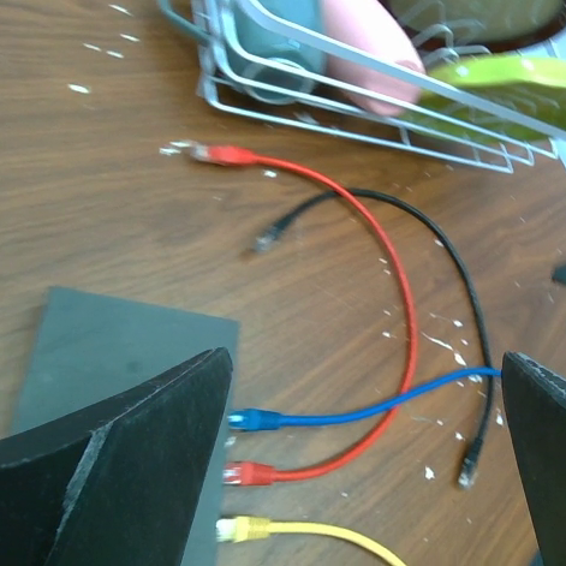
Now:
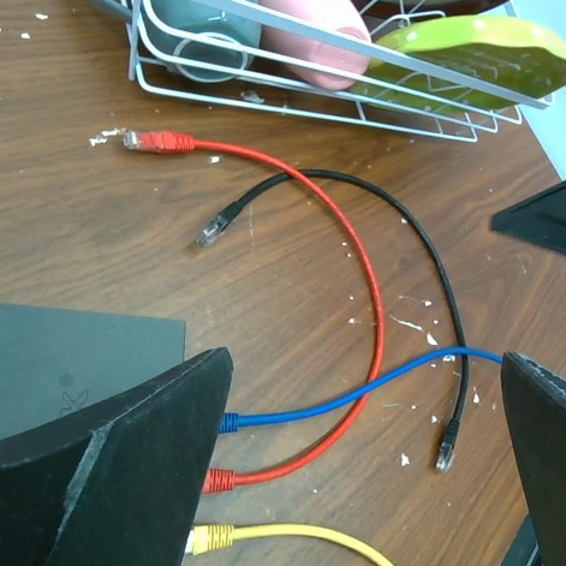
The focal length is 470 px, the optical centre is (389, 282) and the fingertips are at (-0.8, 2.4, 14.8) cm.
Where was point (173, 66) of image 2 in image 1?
[242, 87]
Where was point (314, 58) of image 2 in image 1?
[370, 86]
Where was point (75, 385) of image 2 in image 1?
[142, 372]
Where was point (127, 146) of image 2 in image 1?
[195, 157]
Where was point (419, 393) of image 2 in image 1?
[446, 410]
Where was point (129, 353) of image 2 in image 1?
[188, 347]
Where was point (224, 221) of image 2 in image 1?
[275, 231]
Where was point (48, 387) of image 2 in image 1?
[119, 372]
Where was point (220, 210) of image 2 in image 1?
[273, 221]
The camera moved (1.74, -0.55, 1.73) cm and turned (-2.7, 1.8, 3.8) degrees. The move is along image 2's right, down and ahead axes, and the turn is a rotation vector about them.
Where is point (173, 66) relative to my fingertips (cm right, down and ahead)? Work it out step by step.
In image 1: (242, 87)
Lens distortion: small
Without the rotation = (242, 87) rotated by (2.7, -1.8, -3.8) degrees = (209, 69)
Shift in x = 209 - 173 = 36 px
Pixels from centre = 209 - 389 = -180 px
Depth = (focal length · move right - pixels from centre · move ahead) / shift = (470 · 1.74 - (-180) · 1.73) / 36 = (817.8 - (-311.4)) / 36 = 1129.2 / 36 = 31.4 cm
Right of the camera ≈ -14.6 cm
Down from the camera ≈ -14.6 cm
Offset = (right, down, depth) - fingertips = (-14.6, -14.6, 31.4) - (-0.8, 2.4, 14.8) = (-13.8, -17.0, 16.6) cm
Between the fingers? no
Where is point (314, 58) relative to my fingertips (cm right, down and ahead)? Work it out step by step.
In image 1: (370, 86)
Lens distortion: small
Without the rotation = (370, 86) rotated by (2.7, -1.8, -3.8) degrees = (341, 61)
Shift in x = 341 - 314 = 27 px
Pixels from centre = 341 - 389 = -48 px
Depth = (focal length · move right - pixels from centre · move ahead) / shift = (470 · 1.74 - (-48) · 1.73) / 27 = (817.8 - (-83.04)) / 27 = 900.84 / 27 = 33.4 cm
Right of the camera ≈ -5.4 cm
Down from the camera ≈ -16.1 cm
Offset = (right, down, depth) - fingertips = (-5.4, -16.1, 33.4) - (-0.8, 2.4, 14.8) = (-4.6, -18.5, 18.6) cm
Between the fingers? no
